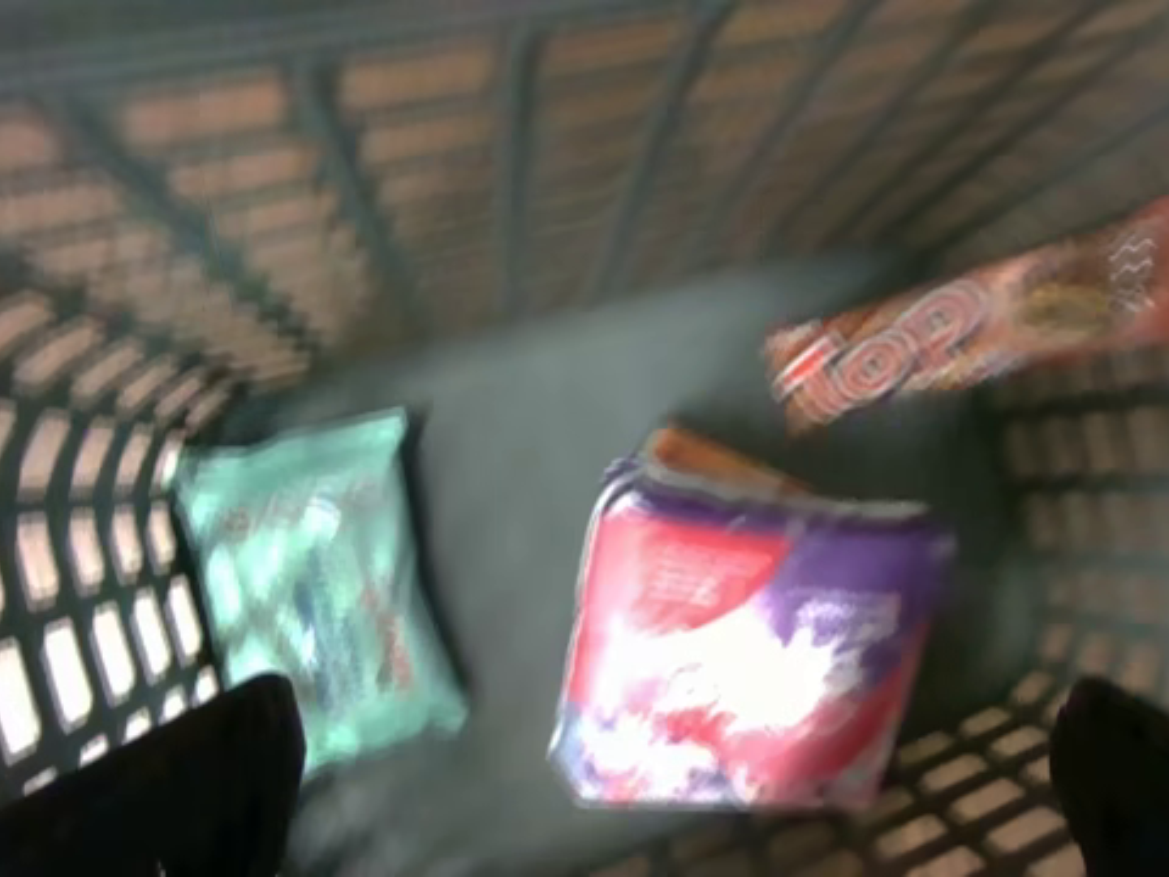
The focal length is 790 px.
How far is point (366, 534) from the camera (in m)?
0.320
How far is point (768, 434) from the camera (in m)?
0.372
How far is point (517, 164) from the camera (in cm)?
18.5
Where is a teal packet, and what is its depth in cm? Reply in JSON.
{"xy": [291, 500], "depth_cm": 31.9}
